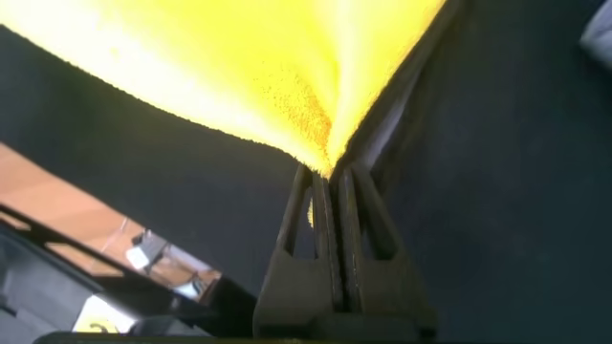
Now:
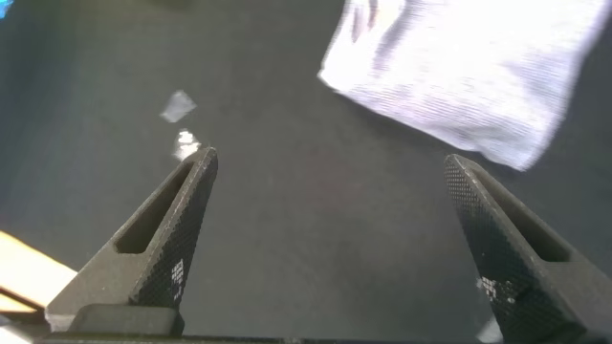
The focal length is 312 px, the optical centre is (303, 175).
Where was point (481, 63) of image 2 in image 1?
out of view
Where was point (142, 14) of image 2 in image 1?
out of view
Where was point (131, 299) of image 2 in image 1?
on the gripper
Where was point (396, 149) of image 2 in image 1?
out of view
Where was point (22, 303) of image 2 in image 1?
[115, 271]
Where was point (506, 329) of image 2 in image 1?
on the gripper
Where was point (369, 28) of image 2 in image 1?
out of view
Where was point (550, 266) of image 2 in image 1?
on the gripper
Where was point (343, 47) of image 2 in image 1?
out of view
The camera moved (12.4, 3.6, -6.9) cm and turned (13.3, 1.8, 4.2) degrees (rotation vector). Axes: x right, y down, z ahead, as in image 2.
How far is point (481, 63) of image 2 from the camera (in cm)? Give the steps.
Same point in image 1: out of view, so can't triangulate
Depth ≈ 19.5 cm
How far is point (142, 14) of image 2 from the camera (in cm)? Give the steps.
Same point in image 1: out of view, so can't triangulate
Depth ≈ 27.4 cm
